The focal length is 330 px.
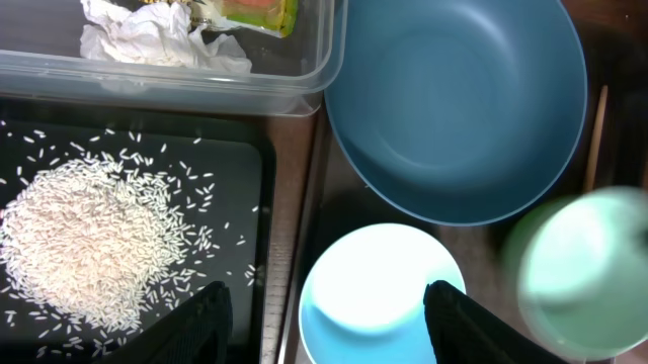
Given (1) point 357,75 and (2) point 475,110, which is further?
(2) point 475,110

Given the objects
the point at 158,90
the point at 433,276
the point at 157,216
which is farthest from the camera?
the point at 433,276

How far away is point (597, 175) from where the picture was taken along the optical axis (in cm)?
30.5

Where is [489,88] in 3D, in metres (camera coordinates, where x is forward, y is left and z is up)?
(0.283, -0.141, 0.082)

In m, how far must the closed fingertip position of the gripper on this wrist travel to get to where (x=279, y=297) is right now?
0.178

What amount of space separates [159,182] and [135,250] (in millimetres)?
52

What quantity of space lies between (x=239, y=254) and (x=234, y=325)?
0.055 metres

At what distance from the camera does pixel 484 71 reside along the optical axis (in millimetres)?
282

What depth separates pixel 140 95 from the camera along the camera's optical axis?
221mm

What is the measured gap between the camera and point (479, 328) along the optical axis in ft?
0.215

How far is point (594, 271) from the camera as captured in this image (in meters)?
0.302

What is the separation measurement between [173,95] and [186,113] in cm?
2.5

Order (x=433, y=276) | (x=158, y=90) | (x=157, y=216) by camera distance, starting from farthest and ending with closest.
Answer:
(x=433, y=276) > (x=157, y=216) > (x=158, y=90)

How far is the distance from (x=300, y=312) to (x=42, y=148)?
0.712ft

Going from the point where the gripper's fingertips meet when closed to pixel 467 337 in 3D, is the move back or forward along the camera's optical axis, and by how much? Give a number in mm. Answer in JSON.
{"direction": "back", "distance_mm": 25}

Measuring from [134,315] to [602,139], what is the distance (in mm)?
431

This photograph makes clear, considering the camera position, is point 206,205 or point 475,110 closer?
point 206,205

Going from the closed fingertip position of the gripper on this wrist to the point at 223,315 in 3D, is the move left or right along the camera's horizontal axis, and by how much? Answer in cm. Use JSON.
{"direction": "left", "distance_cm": 2.9}

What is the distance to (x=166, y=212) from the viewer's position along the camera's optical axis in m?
0.245

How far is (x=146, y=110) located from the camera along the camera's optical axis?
0.237 meters

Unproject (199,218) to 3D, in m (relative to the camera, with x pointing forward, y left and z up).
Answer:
(0.249, 0.096, -0.027)

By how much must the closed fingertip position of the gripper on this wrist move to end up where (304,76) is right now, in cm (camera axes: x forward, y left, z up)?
(6.3, 1.0, 8.5)

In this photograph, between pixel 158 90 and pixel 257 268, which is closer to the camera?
pixel 158 90

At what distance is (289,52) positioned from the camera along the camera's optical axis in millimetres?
254

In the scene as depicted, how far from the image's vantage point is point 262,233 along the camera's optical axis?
257 millimetres

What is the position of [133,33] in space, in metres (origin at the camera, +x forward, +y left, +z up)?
(0.208, 0.123, 0.095)

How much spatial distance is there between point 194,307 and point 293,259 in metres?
0.188
